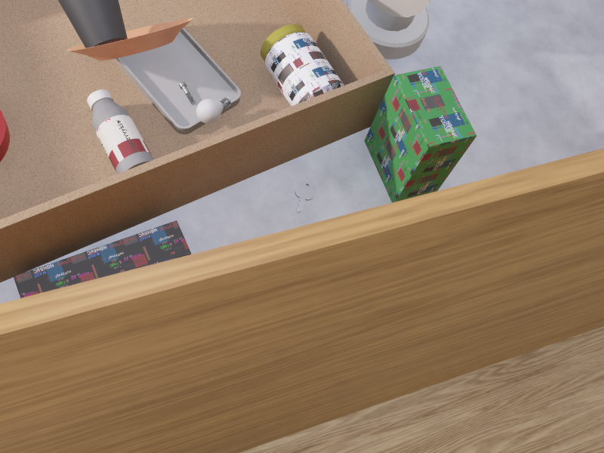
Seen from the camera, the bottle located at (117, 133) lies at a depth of 0.84 m.
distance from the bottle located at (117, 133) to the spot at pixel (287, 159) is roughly 0.22 m
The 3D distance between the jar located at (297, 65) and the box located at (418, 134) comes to 0.20 m.
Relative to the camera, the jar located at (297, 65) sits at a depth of 0.90 m.
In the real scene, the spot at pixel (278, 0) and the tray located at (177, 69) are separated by 0.20 m, point to point.
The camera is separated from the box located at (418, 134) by 0.80 m.
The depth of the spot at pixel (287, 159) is 0.91 m.
